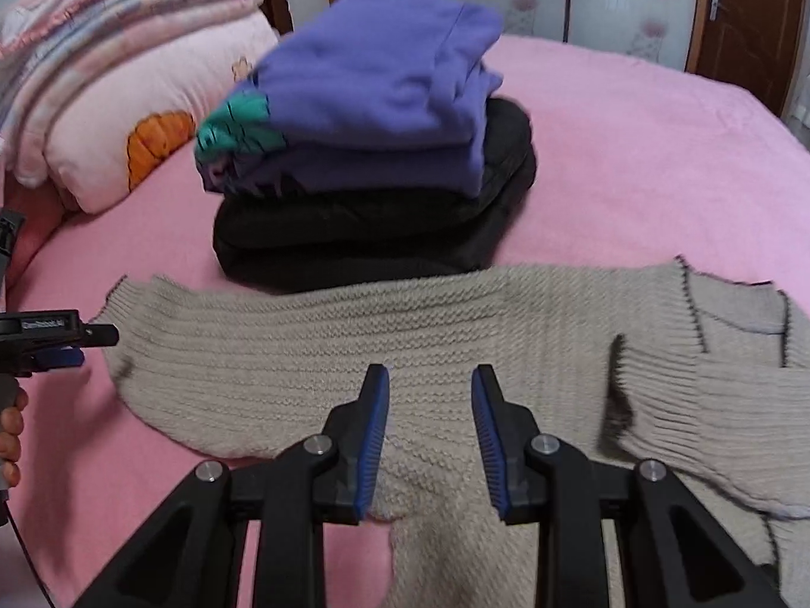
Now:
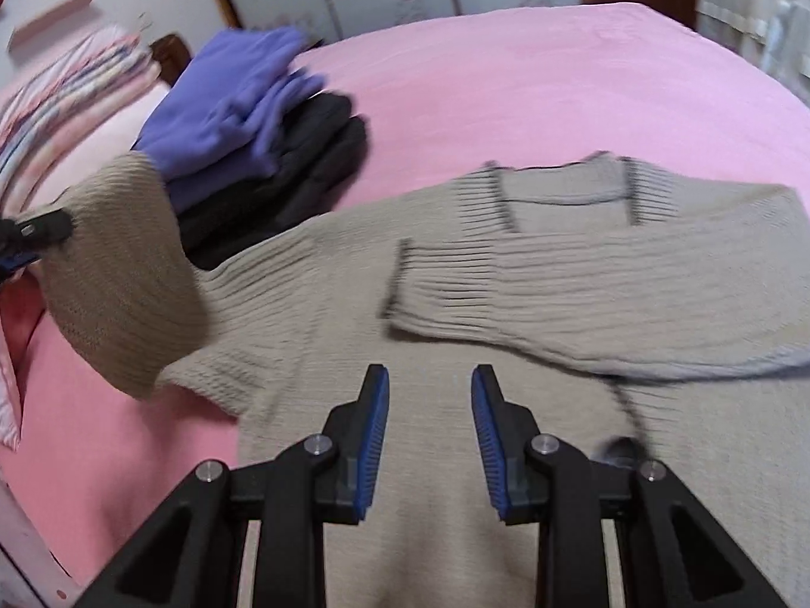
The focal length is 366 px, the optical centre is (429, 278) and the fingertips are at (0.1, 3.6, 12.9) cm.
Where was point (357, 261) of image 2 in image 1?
[554, 340]
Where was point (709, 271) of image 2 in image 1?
out of view
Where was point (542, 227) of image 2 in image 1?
[721, 349]
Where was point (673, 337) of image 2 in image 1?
[800, 481]
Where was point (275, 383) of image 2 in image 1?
[456, 491]
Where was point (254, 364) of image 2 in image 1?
[426, 461]
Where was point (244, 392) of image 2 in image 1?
[405, 494]
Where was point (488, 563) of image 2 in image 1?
out of view
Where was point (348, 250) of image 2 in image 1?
[544, 323]
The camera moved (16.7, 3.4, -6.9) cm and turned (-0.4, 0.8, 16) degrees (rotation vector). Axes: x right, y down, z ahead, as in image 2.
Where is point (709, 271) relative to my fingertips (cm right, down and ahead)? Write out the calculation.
Same point in image 1: out of view, so can't triangulate
Depth ≈ 23.8 cm
Right of the camera ≈ 23.3 cm
Down from the camera ≈ -0.5 cm
From the fingertips = (right, down, depth) − fingertips = (23.3, -0.5, 23.8) − (0.1, 3.6, 12.9) = (23.2, -4.1, 10.9) cm
Between the fingers? no
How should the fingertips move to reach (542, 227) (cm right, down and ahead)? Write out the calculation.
Same point in image 1: (721, 349)
Lens distortion: too large to triangulate
Depth ≈ 31.2 cm
Right of the camera ≈ 10.0 cm
Down from the camera ≈ -4.5 cm
From the fingertips = (right, down, depth) − fingertips = (10.0, -4.5, 31.2) − (0.1, 3.6, 12.9) = (9.9, -8.1, 18.3) cm
Between the fingers? no
